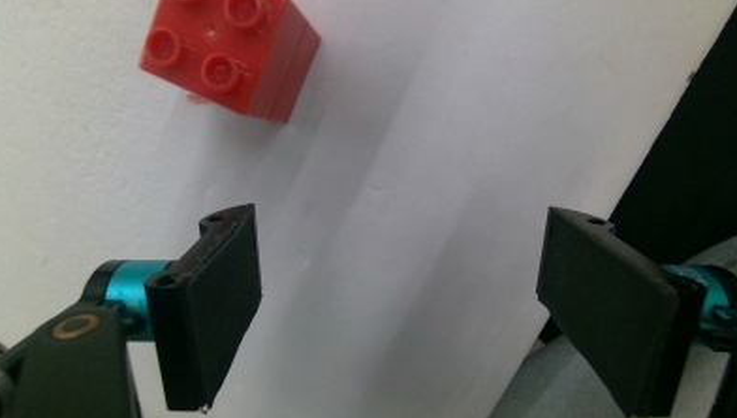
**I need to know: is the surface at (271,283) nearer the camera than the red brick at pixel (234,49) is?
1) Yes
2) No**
2)

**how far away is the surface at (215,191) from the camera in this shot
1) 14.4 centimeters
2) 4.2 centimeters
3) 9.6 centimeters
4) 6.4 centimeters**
1)

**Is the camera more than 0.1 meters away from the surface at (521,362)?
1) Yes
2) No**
1)

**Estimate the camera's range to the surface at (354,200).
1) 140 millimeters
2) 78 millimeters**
1)

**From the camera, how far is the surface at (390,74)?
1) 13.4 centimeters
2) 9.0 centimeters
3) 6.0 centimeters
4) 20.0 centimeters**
1)

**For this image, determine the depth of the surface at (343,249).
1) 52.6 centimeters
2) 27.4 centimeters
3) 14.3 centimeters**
3)

